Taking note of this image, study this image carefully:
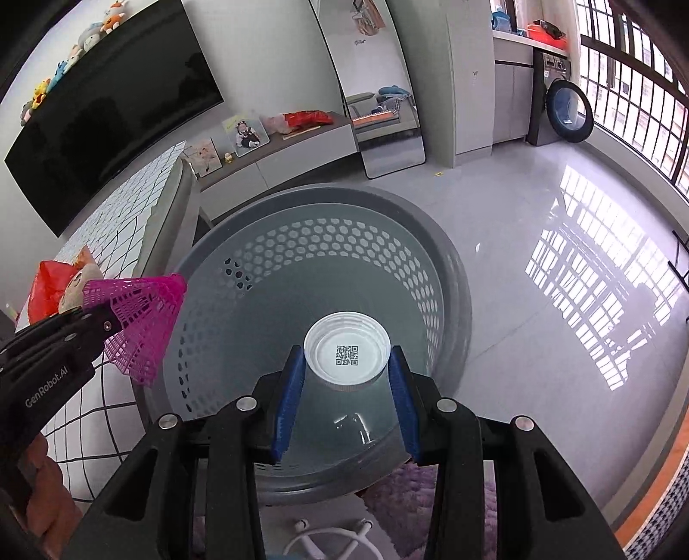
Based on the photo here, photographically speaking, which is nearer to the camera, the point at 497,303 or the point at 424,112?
the point at 497,303

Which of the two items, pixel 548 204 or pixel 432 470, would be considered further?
pixel 548 204

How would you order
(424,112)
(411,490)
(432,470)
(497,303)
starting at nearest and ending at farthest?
(411,490) < (432,470) < (497,303) < (424,112)

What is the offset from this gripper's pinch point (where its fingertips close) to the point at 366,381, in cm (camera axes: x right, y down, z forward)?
(0.8, 0.4, -1.3)

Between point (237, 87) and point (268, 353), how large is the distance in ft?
4.636

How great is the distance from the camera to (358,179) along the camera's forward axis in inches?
58.17

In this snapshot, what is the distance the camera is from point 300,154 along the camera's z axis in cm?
122.6

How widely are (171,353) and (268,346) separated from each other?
0.153 m

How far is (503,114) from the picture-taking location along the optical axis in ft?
4.044

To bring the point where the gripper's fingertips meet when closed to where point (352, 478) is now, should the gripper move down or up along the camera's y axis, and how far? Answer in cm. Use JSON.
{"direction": "down", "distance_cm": 5.0}

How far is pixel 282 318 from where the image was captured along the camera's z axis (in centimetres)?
34.4

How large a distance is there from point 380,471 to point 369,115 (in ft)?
5.112

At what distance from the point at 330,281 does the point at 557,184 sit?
174.7 centimetres

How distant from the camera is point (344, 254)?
293 mm

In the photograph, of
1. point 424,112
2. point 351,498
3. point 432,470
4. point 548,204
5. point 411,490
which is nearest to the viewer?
point 411,490

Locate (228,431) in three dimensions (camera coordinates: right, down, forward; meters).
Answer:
(-0.034, 0.039, 0.062)

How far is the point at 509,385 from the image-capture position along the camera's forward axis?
70.2 cm

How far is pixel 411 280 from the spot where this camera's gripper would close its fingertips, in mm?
133

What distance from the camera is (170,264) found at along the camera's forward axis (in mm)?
244

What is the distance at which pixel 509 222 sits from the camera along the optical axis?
107.5cm

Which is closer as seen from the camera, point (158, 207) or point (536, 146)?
point (158, 207)

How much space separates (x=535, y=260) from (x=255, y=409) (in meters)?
1.224

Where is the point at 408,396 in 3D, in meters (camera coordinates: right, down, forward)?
(0.021, 0.036, 0.085)

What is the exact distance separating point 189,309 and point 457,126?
156.5cm

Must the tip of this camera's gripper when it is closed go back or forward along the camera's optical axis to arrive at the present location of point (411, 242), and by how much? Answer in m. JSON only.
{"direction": "forward", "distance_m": 0.076}

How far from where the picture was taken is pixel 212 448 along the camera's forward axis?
2.17 inches

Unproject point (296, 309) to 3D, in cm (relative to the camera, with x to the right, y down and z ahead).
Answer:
(-6.6, 2.1, 34.6)
